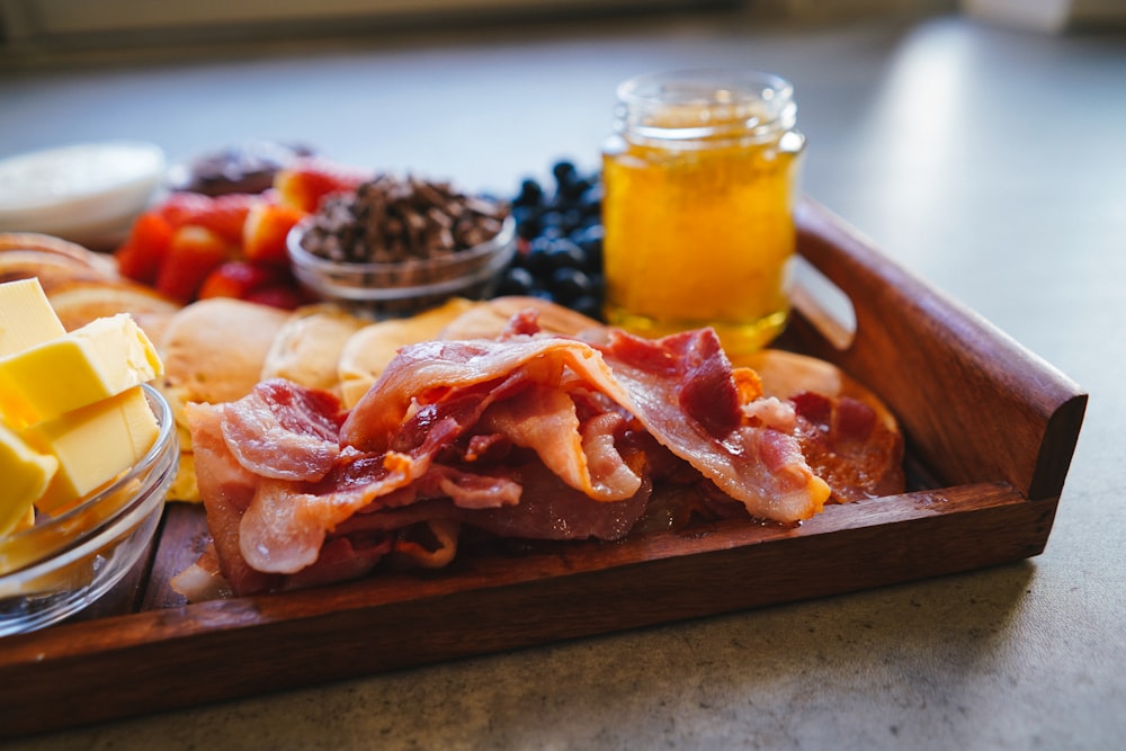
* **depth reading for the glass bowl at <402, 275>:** 0.480 meters
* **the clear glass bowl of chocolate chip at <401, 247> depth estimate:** 0.487 meters
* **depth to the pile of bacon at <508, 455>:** 0.355 meters
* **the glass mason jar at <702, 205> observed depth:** 0.443 meters
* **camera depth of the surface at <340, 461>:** 0.351 meters
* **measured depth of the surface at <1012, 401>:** 0.360 meters
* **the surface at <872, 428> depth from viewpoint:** 0.400 meters
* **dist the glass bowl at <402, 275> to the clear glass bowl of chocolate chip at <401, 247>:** 0.014 meters
